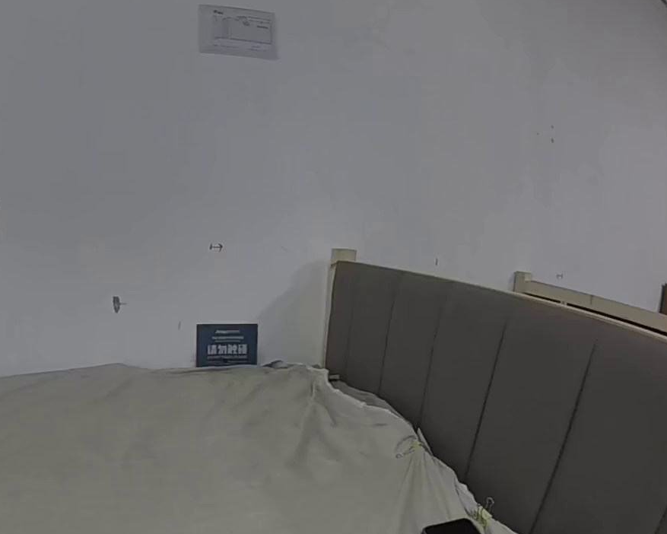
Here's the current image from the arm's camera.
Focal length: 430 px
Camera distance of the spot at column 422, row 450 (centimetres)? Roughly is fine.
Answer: About 67 cm
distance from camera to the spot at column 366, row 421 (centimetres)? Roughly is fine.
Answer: About 79 cm
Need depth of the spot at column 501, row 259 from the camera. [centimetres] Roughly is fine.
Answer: About 162 cm
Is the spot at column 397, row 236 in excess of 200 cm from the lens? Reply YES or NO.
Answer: NO
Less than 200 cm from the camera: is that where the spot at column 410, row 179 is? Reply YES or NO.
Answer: YES
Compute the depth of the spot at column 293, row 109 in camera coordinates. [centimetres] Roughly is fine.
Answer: About 123 cm
